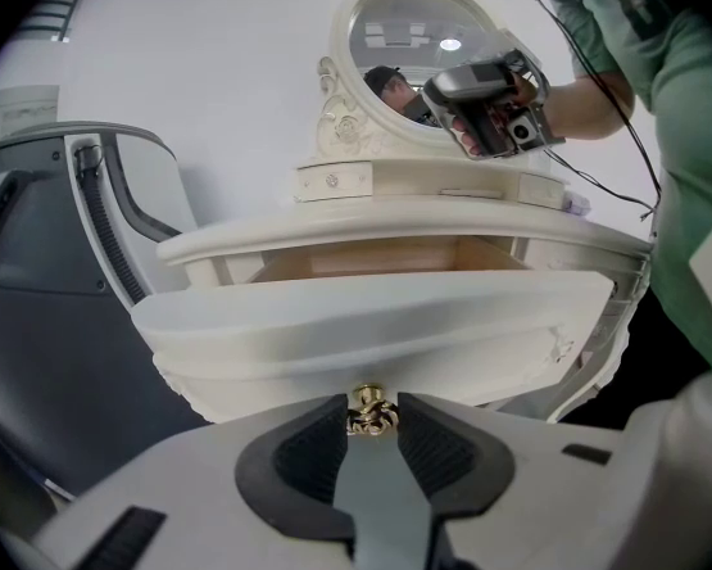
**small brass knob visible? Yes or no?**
yes

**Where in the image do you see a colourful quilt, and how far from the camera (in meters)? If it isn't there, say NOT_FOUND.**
NOT_FOUND

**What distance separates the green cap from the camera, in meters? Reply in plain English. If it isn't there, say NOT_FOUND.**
NOT_FOUND

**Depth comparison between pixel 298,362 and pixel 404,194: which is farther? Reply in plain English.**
Pixel 404,194 is further away.

